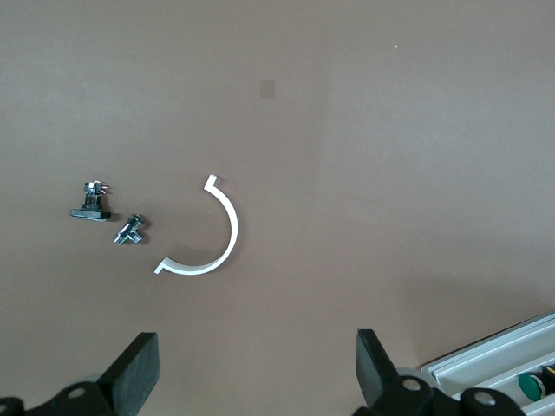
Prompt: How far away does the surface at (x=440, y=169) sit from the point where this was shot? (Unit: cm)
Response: about 55.9 cm

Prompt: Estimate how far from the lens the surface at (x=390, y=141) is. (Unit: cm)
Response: about 55.3 cm

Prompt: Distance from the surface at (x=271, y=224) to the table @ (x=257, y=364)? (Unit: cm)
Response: about 26.4 cm

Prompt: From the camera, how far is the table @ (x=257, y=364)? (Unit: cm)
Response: about 61.4 cm

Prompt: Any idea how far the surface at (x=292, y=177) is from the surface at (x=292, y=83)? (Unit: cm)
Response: about 15.0 cm

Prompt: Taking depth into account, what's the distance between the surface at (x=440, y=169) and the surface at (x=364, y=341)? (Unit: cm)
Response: about 49.7 cm

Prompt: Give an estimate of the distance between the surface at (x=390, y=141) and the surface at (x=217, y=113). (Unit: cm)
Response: about 28.8 cm

